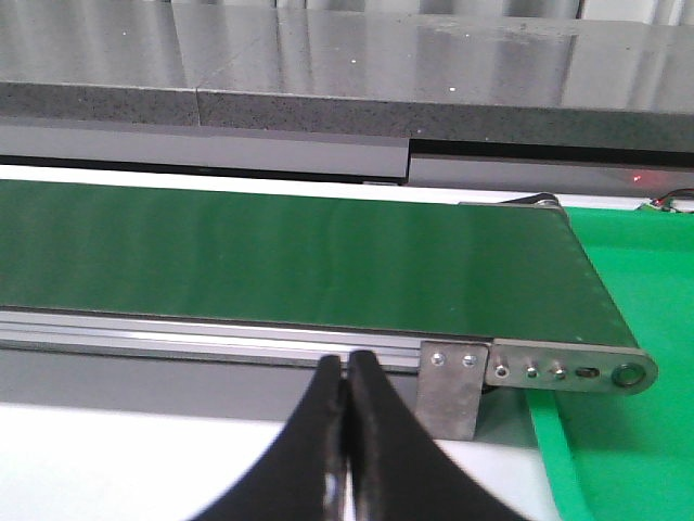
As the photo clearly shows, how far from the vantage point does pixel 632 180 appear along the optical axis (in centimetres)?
57.5

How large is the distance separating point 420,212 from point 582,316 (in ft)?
0.446

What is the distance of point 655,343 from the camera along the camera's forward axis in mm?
375

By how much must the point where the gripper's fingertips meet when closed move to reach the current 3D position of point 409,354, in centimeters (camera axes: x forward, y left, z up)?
(16.1, -3.1, -2.3)

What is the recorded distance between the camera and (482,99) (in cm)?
54.5

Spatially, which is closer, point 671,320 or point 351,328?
point 351,328

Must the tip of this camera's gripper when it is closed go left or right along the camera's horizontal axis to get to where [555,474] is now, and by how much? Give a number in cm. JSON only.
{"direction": "right", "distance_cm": 9.7}

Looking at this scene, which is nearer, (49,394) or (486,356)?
(486,356)

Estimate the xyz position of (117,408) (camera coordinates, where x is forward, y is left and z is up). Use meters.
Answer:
(0.317, 0.133, -0.094)

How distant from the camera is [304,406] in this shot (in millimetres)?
90

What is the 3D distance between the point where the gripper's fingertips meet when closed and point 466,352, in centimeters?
16.6

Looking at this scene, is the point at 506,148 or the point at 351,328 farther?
the point at 506,148

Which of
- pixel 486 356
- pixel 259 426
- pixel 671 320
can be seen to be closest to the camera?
pixel 486 356

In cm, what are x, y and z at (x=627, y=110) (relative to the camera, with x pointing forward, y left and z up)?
(52.4, -27.6, 13.4)

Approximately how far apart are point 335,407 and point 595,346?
219 mm

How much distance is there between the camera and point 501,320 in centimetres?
28.2

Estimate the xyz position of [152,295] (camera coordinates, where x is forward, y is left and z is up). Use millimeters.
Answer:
(294, 105, -26)

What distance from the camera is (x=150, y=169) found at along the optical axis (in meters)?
0.604

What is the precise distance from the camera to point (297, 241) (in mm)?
347

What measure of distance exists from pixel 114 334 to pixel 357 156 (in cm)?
35.6

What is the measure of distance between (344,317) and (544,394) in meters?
0.118

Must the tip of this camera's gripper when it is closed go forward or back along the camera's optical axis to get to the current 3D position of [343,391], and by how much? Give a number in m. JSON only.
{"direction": "back", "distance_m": 0.022}

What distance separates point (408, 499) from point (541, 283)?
0.888 ft

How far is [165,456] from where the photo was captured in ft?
0.952

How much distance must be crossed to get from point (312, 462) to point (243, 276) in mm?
245

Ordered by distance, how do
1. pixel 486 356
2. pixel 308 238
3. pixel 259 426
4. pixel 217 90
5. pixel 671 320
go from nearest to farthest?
pixel 486 356, pixel 259 426, pixel 308 238, pixel 671 320, pixel 217 90

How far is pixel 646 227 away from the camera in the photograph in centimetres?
47.1
